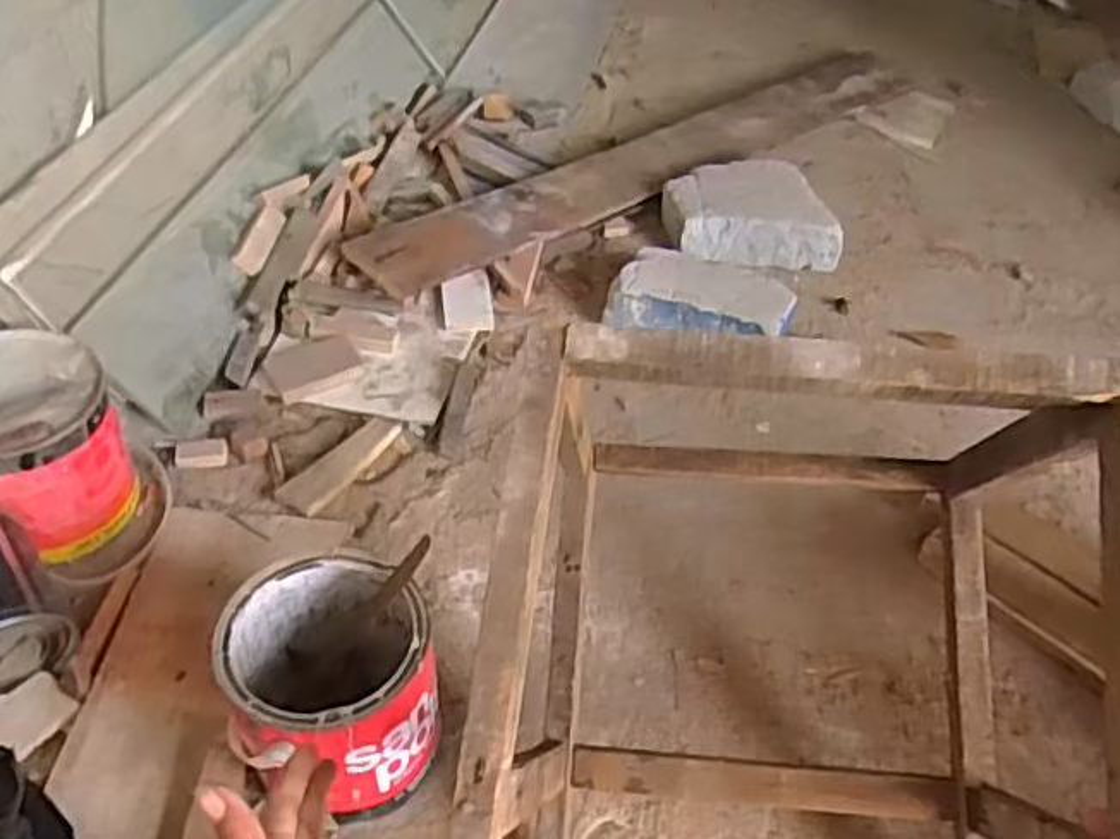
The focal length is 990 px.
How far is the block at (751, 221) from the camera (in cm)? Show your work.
Edges: (661, 208), (842, 227)
True span ≈ 24.3 cm
Span in pixels = √((842 − 661)² + (227 − 208)²) = 182 px
Depth = focal length × true span ÷ span in pixels = 990 × 24.3 ÷ 182 = 132.2 cm
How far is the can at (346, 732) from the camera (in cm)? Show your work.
Edges: (341, 549), (341, 819)
True span ≈ 20.7 cm
Span in pixels = 819 − 549 = 270 px
Depth = focal length × true span ÷ span in pixels = 990 × 20.7 ÷ 270 = 75.9 cm
